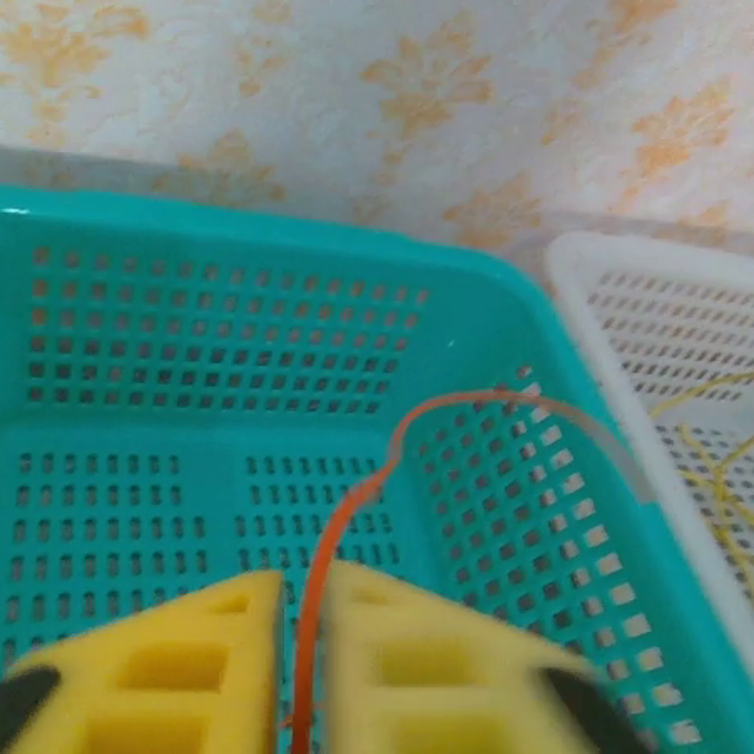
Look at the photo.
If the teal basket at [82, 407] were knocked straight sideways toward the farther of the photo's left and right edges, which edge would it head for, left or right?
right

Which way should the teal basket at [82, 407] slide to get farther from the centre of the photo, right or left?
left

